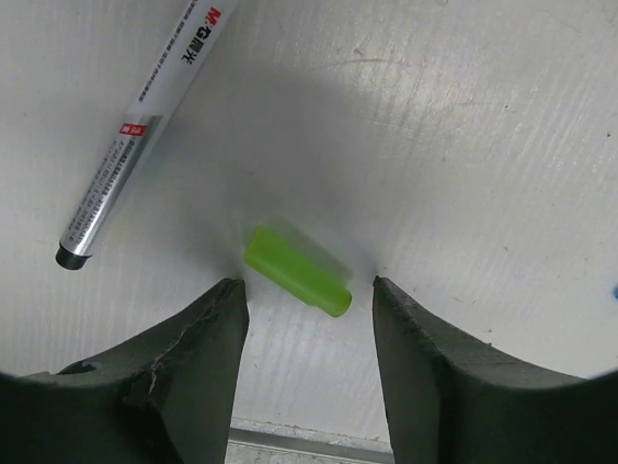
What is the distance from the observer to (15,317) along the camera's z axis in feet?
0.49

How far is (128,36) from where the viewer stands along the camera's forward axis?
0.12m

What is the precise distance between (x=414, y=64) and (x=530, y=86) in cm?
3.7

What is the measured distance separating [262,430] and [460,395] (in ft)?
0.47

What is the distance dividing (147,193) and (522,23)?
0.12 m

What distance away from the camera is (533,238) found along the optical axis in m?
0.15

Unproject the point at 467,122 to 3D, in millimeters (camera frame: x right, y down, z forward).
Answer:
(48, -33, 131)

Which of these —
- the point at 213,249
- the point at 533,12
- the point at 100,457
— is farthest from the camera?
the point at 213,249

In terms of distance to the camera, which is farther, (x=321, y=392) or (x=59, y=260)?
(x=321, y=392)

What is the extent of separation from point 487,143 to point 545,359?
0.325 feet

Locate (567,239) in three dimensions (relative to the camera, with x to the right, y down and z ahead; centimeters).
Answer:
(9.1, 0.3, 15.1)

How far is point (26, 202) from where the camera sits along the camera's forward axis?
133 millimetres

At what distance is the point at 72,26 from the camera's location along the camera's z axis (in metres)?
0.11

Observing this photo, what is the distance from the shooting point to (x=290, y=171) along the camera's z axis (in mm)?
134

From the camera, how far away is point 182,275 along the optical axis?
14.7 cm

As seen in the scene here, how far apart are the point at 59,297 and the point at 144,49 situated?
0.09 m

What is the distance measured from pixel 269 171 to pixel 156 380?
0.262 ft

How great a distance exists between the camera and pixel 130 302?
0.15 metres

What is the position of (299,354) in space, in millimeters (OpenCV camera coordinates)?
(-4, 47, 166)

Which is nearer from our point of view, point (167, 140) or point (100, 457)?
point (100, 457)

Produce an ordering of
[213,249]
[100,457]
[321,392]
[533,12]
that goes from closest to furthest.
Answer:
1. [100,457]
2. [533,12]
3. [213,249]
4. [321,392]

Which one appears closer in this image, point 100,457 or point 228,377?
point 100,457

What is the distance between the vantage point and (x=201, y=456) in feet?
0.30
